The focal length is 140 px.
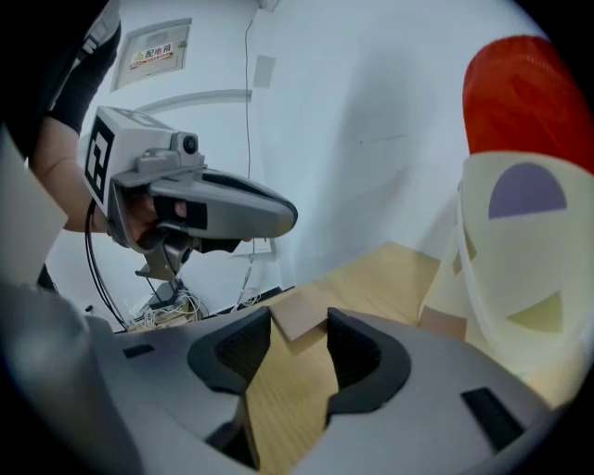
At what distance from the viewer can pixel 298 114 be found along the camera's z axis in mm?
484

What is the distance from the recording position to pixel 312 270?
28.73 inches

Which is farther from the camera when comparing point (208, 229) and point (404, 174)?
point (404, 174)

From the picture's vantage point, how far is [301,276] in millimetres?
859

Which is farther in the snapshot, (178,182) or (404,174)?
(404,174)

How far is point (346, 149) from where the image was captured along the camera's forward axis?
0.37m

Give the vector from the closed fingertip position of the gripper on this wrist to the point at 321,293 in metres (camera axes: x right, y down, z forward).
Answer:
(0.044, 0.035, 0.104)

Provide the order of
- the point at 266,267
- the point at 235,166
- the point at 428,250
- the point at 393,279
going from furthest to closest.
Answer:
the point at 266,267 > the point at 235,166 > the point at 428,250 > the point at 393,279

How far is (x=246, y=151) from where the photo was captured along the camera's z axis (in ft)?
2.46

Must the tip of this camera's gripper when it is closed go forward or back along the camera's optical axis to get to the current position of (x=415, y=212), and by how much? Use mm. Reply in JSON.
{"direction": "forward", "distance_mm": 165}

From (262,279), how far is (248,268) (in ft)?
0.51

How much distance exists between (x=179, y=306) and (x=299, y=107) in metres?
1.33

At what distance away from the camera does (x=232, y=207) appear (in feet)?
0.27

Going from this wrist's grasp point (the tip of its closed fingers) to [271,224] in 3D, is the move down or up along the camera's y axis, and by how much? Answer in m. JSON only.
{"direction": "up", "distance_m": 0.062}

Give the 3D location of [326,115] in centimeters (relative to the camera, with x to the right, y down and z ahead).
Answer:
(9.6, -41.5, 38.3)

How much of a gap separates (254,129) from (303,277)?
0.97 metres

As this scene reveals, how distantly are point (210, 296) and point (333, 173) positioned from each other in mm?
1105

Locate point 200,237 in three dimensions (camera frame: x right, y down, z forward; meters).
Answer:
(-0.067, 0.000, 0.087)

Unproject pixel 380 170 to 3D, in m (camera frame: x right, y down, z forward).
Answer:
(0.214, -0.174, 0.311)

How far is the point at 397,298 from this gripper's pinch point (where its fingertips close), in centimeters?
18.1

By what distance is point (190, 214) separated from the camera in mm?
76

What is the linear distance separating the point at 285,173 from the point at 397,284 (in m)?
0.68

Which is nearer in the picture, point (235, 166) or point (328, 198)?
point (328, 198)

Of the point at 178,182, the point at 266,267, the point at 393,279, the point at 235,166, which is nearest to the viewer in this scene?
the point at 178,182

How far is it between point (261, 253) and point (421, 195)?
0.94 m

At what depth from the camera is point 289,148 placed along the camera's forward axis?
2.000 ft

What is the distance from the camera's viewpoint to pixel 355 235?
0.45 m
